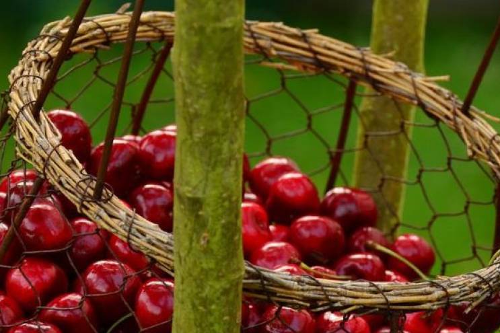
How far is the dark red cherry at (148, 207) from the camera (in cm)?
265.1
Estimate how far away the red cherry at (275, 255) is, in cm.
266.2
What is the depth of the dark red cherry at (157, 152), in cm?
267.6
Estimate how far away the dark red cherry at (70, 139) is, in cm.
265.0
